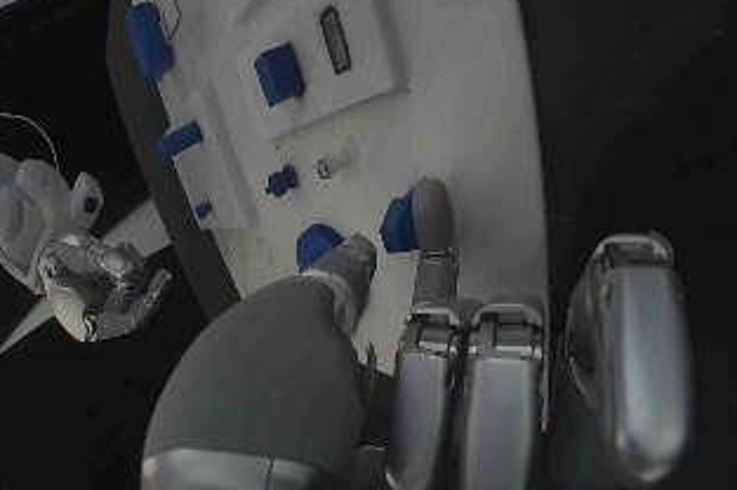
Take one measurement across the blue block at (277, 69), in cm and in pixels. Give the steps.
Real size: about 2.2 cm
Opposite edges: (271, 50), (287, 99)
Size in the image = sqrt((287 - 271)^2 + (99 - 50)^2) = 52 px
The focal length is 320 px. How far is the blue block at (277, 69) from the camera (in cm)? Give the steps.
Distance = focal length * real size / size in the image = 320 * 2.2 / 52 = 13.5 cm
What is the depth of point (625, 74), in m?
0.075
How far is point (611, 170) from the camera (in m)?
0.091
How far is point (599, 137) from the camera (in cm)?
8.9
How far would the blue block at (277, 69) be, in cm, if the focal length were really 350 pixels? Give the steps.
Distance = focal length * real size / size in the image = 350 * 2.2 / 52 = 14.8 cm
